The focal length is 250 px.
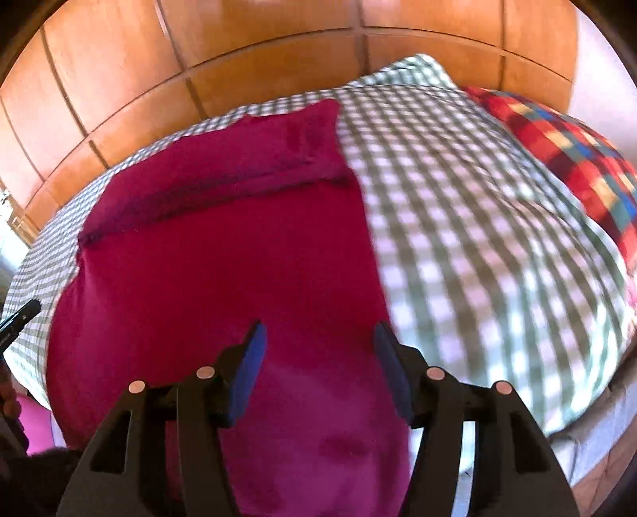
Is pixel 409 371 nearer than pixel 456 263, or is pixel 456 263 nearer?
pixel 409 371

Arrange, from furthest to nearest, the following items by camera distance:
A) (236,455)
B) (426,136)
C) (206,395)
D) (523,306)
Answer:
1. (426,136)
2. (523,306)
3. (236,455)
4. (206,395)

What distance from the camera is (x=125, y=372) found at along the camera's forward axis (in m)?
0.151

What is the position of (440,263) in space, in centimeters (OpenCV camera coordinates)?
(9.6, -0.1, 17.1)

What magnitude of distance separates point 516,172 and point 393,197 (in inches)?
7.49

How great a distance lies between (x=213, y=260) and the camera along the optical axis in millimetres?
199

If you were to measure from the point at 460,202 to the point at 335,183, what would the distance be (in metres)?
0.126

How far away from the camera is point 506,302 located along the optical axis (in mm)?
139

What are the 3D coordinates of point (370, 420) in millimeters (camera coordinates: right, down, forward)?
(32, 89, 117)

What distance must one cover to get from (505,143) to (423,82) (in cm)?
27.3

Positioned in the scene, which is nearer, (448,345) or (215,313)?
(448,345)

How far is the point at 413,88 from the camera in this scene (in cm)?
36.7

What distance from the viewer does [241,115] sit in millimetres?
394

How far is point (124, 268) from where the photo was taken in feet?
0.712

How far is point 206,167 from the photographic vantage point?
0.243 meters

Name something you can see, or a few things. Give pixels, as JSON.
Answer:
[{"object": "red multicoloured checked blanket", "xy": [557, 147]}]

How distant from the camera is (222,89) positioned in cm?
42.3

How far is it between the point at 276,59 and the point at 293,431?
1.966 feet
